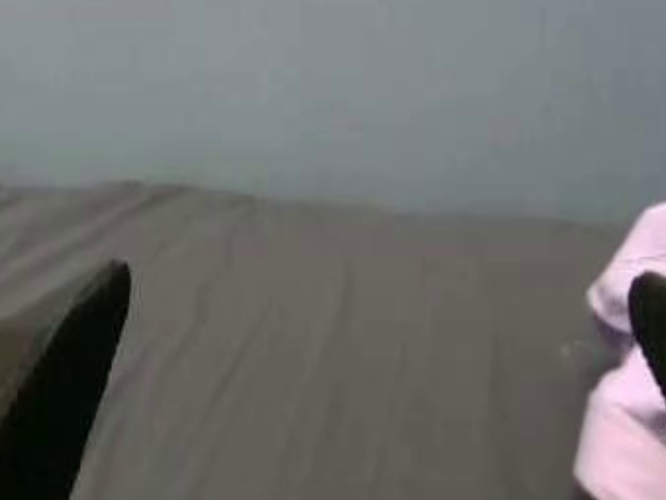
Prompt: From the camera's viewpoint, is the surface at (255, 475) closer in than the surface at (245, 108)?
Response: Yes.

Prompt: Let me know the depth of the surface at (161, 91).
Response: 70.5 cm, roughly.

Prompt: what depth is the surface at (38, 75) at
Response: Its depth is about 75.5 cm.

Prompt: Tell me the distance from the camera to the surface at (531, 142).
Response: 60.6 cm or so.

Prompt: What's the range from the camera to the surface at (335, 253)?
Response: Its depth is about 58.0 cm.

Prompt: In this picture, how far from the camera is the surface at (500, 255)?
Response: Around 56.8 cm.

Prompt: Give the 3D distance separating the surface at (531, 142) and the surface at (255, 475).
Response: I get 36.4 cm.

